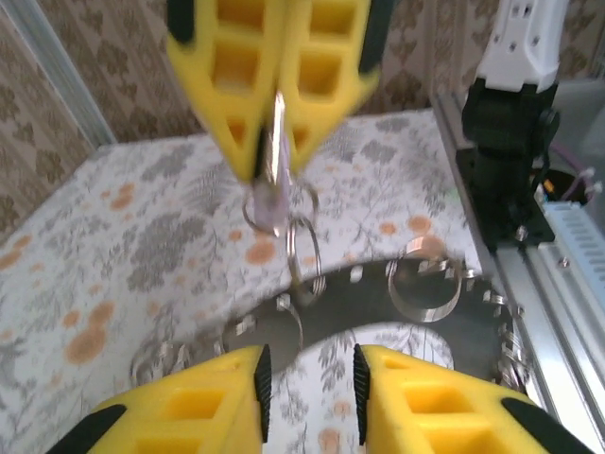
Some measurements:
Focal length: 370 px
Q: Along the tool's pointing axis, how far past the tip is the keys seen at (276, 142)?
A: About 1.8 centimeters.
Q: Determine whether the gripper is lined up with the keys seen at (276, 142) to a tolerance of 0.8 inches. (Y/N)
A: N.
